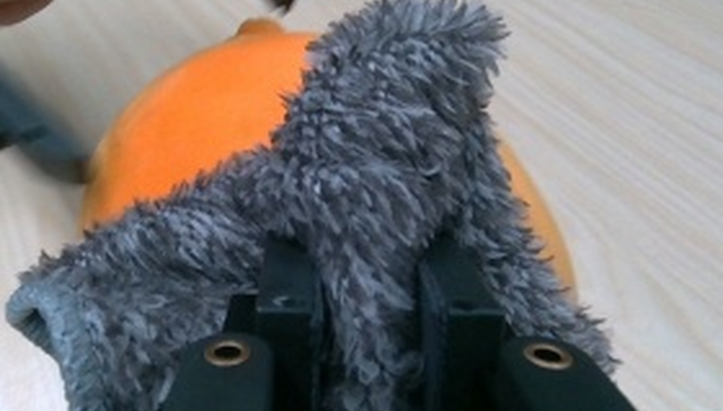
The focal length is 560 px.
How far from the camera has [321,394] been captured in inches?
3.04

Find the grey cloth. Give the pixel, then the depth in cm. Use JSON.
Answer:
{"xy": [373, 184], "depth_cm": 8.2}

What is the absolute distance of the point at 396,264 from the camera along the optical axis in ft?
0.271

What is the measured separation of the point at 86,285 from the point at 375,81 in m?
0.056

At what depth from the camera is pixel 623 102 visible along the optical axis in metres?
0.301

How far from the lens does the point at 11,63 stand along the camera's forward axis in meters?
0.289

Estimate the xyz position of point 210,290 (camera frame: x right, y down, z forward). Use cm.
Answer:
(-2.4, 1.4, 8.8)

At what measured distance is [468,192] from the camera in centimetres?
9.3

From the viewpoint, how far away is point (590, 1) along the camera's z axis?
0.363 meters

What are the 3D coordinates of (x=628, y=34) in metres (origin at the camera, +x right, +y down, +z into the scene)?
(0.151, -0.097, 0.341)

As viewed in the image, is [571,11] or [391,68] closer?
[391,68]

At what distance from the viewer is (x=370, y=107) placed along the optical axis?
0.083 meters

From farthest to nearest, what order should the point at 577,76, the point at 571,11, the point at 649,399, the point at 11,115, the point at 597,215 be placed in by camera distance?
the point at 571,11, the point at 577,76, the point at 597,215, the point at 649,399, the point at 11,115

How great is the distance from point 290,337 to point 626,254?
0.202 metres

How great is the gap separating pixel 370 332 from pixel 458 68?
1.58 inches

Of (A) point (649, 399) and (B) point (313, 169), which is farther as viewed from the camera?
(A) point (649, 399)

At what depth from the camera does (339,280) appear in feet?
0.263

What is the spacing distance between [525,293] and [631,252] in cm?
16.2
